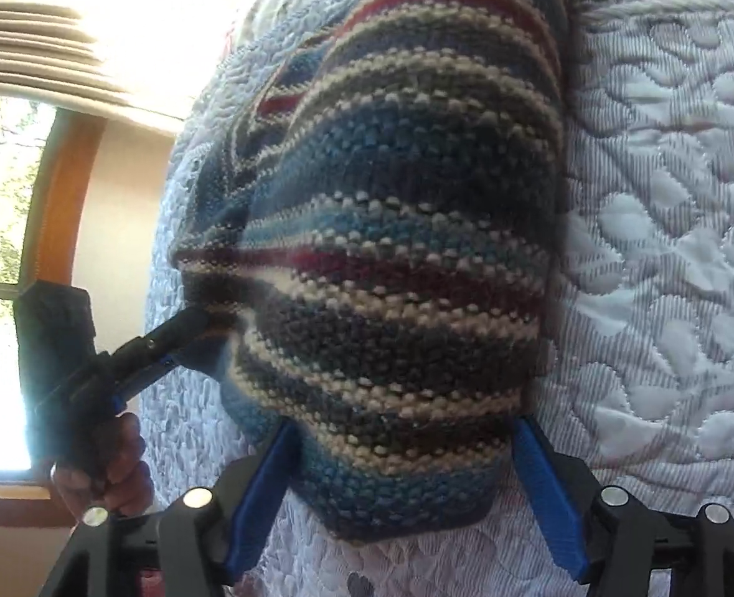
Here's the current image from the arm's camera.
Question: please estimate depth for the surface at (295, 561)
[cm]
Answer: 25

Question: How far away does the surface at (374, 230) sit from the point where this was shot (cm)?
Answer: 11

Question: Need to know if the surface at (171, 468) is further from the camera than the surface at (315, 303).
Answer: Yep.

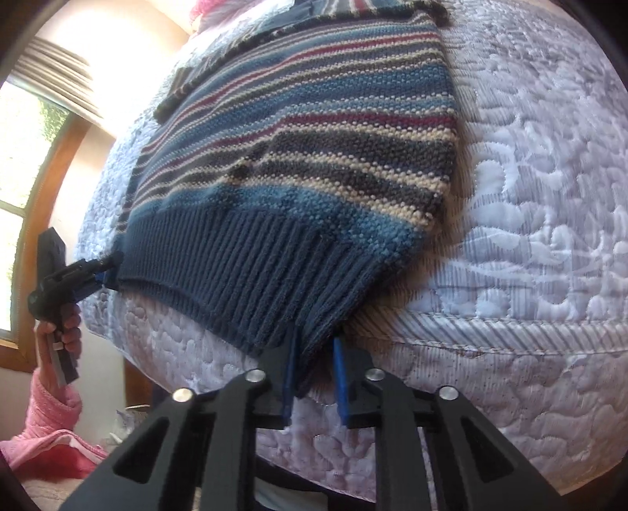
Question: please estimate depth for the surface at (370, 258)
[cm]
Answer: 11

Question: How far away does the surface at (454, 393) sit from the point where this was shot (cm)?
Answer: 6

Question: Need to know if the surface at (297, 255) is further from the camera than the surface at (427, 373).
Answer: Yep.

